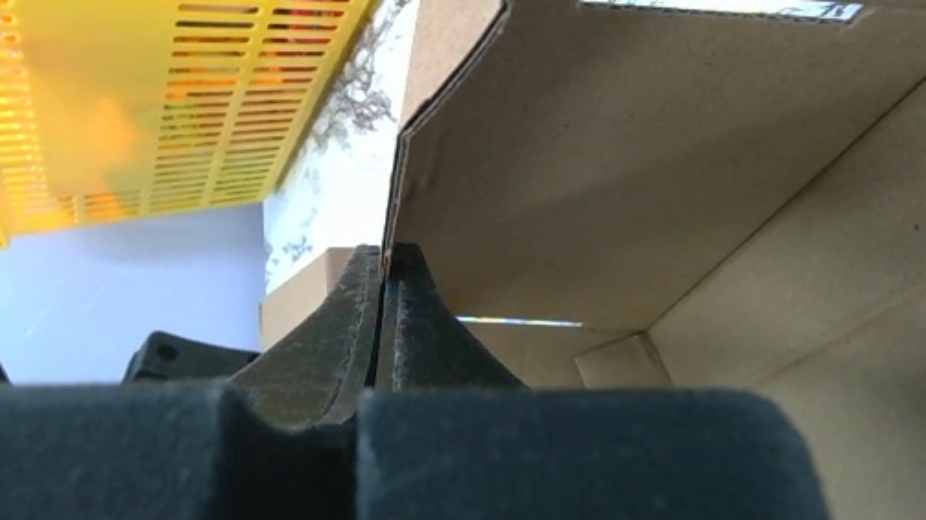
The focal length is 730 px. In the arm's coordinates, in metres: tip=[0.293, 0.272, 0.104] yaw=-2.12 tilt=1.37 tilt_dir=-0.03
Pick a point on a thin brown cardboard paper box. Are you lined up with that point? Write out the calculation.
Thin brown cardboard paper box: pixel (760, 196)
Going straight down, the gripper lands at: (646, 261)
Gap right in the picture: about 0.024 m
Gap up in the picture: about 0.014 m
Picture right, in the arm's axes = (cos(yaw), sin(yaw)) = (cos(-2.12), sin(-2.12)) = (-0.522, -0.853)
Picture up, in the arm's axes = (-sin(yaw), cos(yaw)) = (0.853, -0.522)
Move = gap right * picture right + gap up * picture up = 0.024 * (-0.522, -0.853) + 0.014 * (0.853, -0.522) = (-0.001, -0.028) m
Target = tip + move = (0.293, 0.272) + (-0.001, -0.028) = (0.292, 0.244) m
Length of the move = sqrt((-0.001)^2 + (-0.028)^2) = 0.028 m
Lined up (within 0.02 m)? 0.028 >= 0.02, so no
